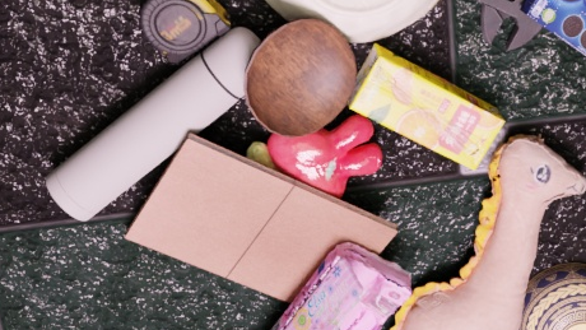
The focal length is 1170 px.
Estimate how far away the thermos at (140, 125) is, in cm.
102.0
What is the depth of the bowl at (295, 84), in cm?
99.9
